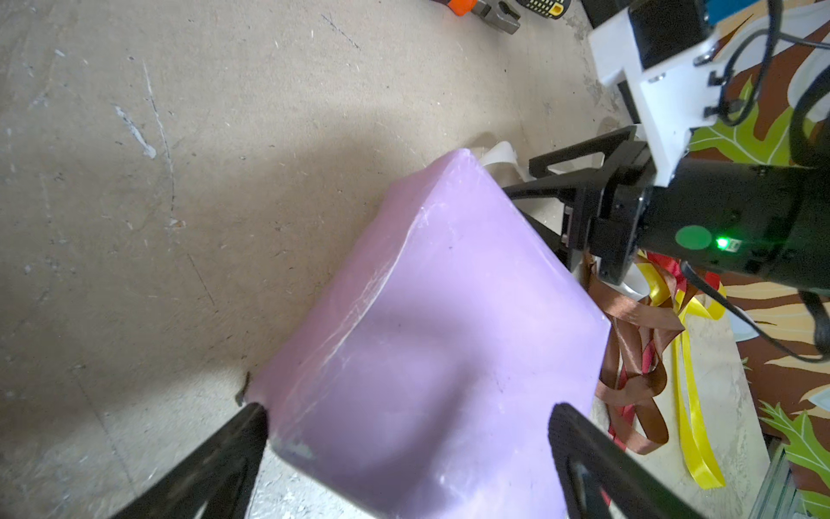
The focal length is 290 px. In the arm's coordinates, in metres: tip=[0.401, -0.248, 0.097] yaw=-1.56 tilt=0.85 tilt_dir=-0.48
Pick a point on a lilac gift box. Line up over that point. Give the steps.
Lilac gift box: at (440, 337)
Spot straight below the gripper: (344, 386)
Offset right in the image ≈ 0.016 m
Offset up in the image ≈ 0.026 m
Image right, in the arm's axes = (cos(yaw), sin(yaw)) = (cos(-1.56), sin(-1.56)) = (0.011, -1.000)
Image up, in the arm's axes = (-sin(yaw), cos(yaw)) = (1.000, 0.011)
Move = offset right × image right + offset up × image up = 0.016 × (0.011, -1.000) + 0.026 × (1.000, 0.011) = (0.026, -0.016) m
Goal = tip + move = (0.401, -0.248) + (0.026, -0.016) = (0.427, -0.264) m
Distance to move = √(0.026² + (-0.016)²) = 0.031 m
Lined up already (within 0.02 m)? 0.031 ≥ 0.02, so no
